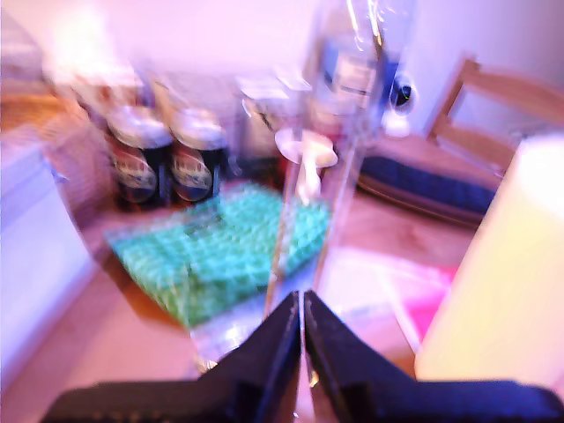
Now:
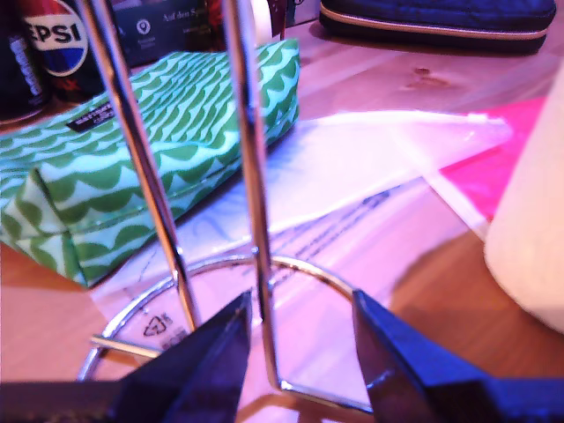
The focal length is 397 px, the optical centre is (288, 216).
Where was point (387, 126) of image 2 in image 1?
[376, 264]
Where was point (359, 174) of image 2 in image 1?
[352, 294]
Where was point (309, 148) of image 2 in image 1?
[325, 269]
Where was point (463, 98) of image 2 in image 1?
[430, 253]
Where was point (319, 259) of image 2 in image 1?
hidden
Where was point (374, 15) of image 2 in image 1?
[384, 180]
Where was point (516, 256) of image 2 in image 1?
[425, 363]
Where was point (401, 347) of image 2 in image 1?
on the gripper
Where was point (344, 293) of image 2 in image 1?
hidden
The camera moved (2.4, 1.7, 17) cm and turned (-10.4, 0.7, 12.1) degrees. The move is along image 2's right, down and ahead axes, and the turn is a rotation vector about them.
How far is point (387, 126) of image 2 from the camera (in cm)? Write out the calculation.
Match in image 1: (376, 264)
Lens distortion: small
Corrected for the turn = (376, 264) rotated by (10.4, -0.7, -12.1) degrees = (371, 173)
Parallax in y = 173 − 126 = 47 px
Pixels from centre = 173 − 216 = -43 px
Depth = (focal length × move down − pixels from centre × move ahead) ÷ parallax = (397 × 1.7 − (-43) × 17) ÷ 47 = (674.9 − (-731)) ÷ 47 = 1405.9 ÷ 47 = 29.9 cm
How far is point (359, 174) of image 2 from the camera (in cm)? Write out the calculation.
Match in image 1: (352, 294)
Lens distortion: small
Corrected for the turn = (352, 294) rotated by (10.4, -0.7, -12.1) degrees = (353, 207)
Parallax in y = 207 − 174 = 33 px
Pixels from centre = 207 − 216 = -9 px
Depth = (focal length × move down − pixels from centre × move ahead) ÷ parallax = (397 × 1.7 − (-9) × 17) ÷ 33 = (674.9 − (-153)) ÷ 33 = 827.9 ÷ 33 = 25.1 cm
